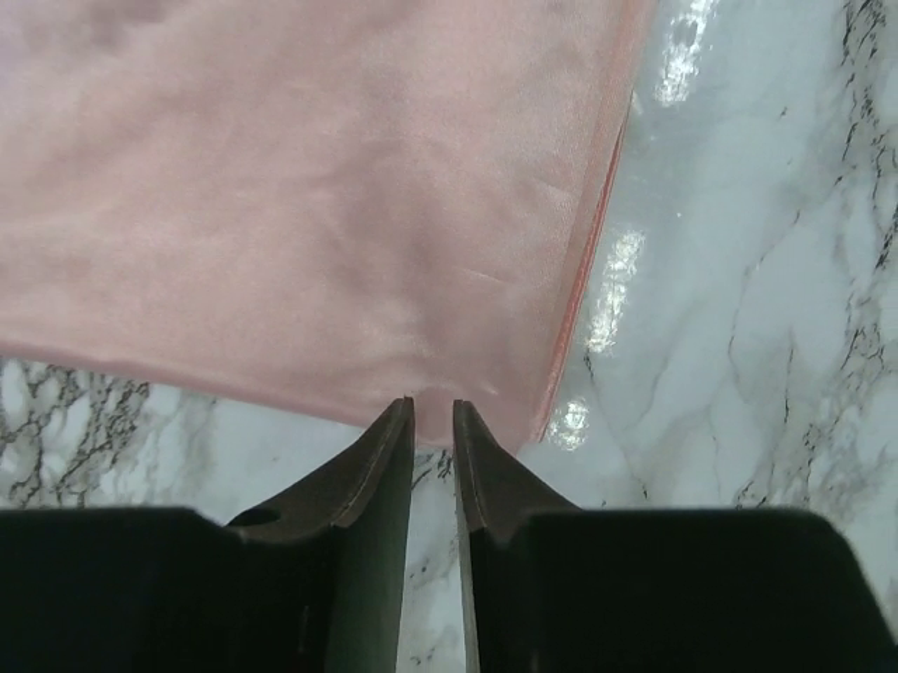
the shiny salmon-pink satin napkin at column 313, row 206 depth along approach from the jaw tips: 5.9 cm
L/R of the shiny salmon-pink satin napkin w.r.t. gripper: left
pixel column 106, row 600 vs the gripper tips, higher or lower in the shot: lower
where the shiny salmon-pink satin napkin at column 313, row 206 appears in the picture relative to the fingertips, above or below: above
